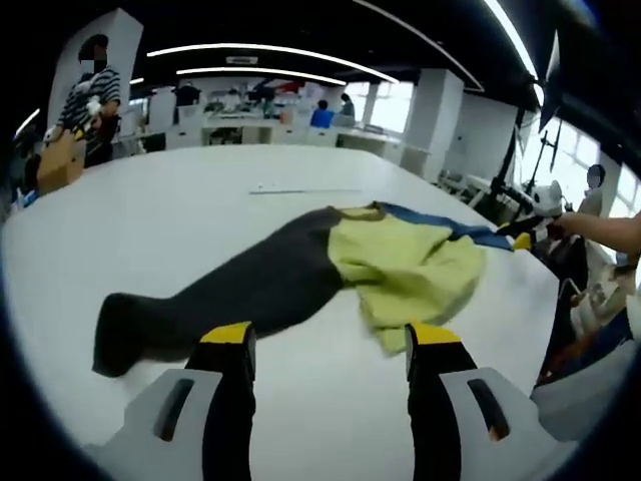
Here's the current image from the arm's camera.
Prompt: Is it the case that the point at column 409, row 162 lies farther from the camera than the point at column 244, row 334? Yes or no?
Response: yes

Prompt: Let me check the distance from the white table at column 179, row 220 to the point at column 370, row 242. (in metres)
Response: Around 0.32 meters.

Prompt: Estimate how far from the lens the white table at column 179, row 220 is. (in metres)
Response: 0.30 meters.

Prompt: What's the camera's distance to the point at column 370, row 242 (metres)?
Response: Depth: 0.34 meters.

